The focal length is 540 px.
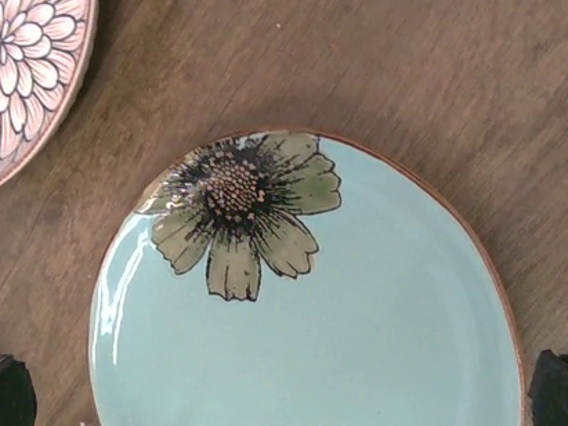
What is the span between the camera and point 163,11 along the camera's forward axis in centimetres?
29.1

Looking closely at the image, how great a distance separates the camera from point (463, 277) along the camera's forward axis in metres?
0.206

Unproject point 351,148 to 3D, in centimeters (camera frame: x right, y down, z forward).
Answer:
(2.7, -2.6, 21.9)

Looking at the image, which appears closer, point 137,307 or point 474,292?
point 474,292

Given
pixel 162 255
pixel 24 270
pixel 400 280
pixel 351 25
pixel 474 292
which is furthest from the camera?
pixel 24 270

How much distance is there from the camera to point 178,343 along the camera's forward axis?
26.9 centimetres

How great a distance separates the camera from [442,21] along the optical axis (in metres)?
0.229

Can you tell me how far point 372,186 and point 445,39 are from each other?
7.1 centimetres

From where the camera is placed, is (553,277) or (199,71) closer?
(553,277)

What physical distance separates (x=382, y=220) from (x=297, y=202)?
3.9 centimetres

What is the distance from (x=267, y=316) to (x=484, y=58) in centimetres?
14.6

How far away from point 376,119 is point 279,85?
0.052 meters

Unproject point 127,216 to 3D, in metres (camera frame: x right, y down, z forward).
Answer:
(-0.078, 0.002, 0.268)

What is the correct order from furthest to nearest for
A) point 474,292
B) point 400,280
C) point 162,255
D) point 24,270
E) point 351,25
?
point 24,270 > point 162,255 > point 351,25 > point 400,280 > point 474,292

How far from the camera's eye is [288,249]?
24.7 centimetres

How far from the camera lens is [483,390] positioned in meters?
0.205

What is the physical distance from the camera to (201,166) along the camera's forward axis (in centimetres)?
25.3

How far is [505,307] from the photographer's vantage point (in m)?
0.193

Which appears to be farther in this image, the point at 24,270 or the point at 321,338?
the point at 24,270

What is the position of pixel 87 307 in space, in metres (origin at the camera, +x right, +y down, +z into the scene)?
(-0.111, 0.053, 0.303)

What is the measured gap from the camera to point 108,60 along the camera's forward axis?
1.004ft

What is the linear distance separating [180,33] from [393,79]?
121mm

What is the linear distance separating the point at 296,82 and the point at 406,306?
115 millimetres
